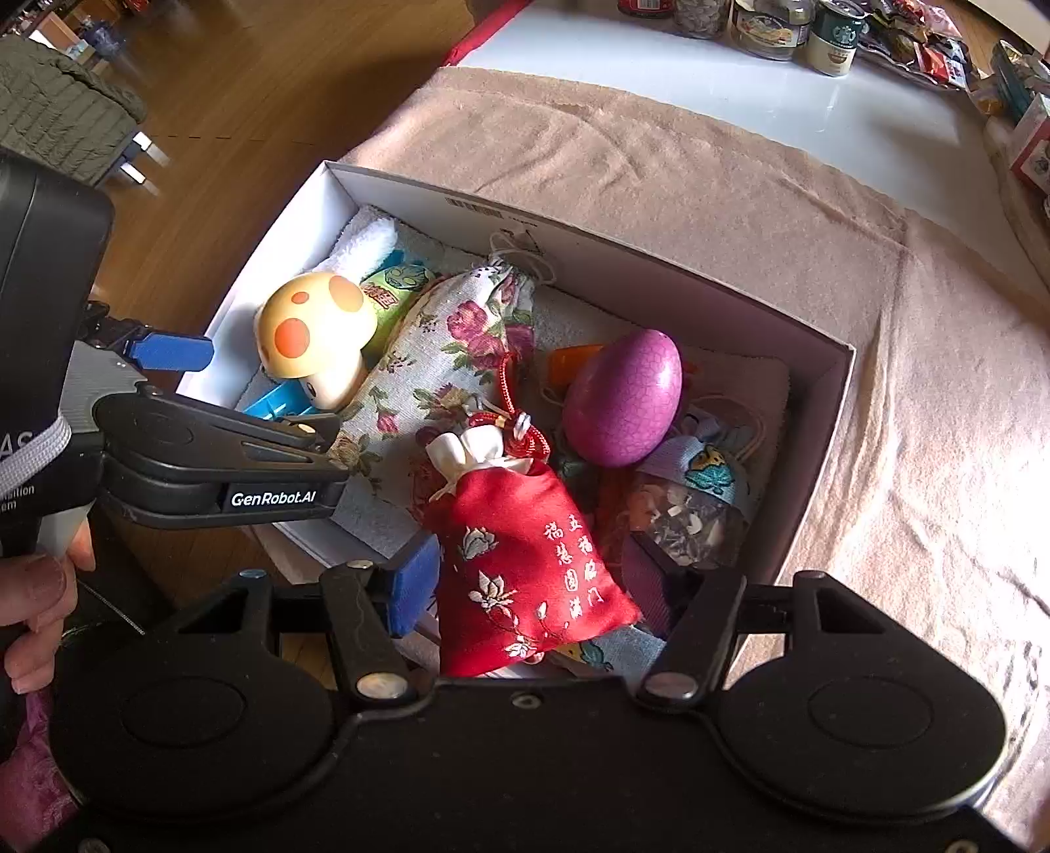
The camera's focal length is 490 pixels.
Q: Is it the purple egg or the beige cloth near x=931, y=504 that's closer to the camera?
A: the purple egg
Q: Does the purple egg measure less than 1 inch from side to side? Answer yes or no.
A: no
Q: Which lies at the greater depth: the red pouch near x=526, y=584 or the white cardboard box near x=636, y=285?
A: the white cardboard box
